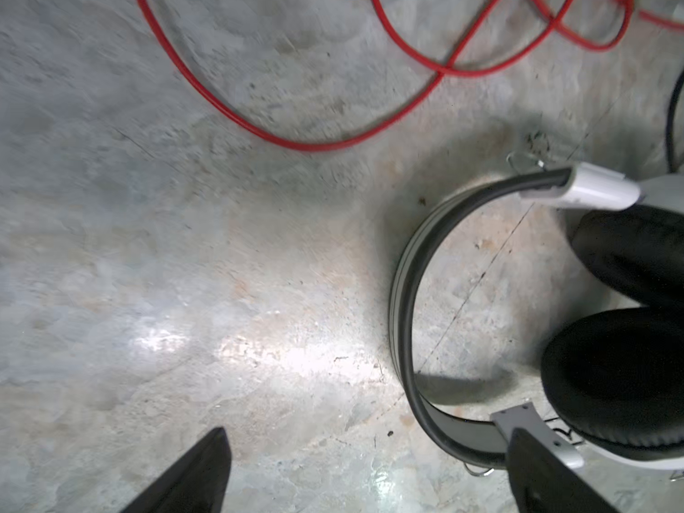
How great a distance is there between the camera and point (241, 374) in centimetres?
17.5

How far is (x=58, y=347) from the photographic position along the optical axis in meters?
0.155

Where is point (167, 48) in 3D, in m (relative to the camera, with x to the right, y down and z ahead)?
(-0.074, -0.083, 0.141)

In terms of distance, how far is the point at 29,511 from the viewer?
6.48 inches

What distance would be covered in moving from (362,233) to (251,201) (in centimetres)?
6.1

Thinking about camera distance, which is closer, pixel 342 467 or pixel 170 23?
pixel 170 23

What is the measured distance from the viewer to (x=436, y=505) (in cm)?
22.6

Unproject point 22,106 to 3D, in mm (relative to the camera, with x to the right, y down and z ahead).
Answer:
(-128, -57, 137)

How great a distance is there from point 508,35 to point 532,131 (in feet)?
0.176

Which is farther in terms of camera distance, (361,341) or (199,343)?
(361,341)

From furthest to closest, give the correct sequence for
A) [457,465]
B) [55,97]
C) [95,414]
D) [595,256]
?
1. [457,465]
2. [595,256]
3. [95,414]
4. [55,97]

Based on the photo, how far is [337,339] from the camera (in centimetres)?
18.4

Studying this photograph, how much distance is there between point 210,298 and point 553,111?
23.2cm

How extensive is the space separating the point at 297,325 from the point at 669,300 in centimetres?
22.5

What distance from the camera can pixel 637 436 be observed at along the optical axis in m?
0.144

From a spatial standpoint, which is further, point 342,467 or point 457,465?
point 457,465

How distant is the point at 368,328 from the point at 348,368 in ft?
0.088

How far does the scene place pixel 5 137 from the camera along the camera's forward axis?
0.138m

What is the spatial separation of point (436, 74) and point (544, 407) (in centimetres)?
24.7

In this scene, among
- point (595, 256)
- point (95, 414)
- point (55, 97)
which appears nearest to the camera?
point (55, 97)

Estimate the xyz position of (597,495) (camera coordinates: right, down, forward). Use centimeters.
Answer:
(5.7, 5.0, 6.2)

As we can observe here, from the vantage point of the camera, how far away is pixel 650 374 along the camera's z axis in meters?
0.158

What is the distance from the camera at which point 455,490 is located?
8.96 inches
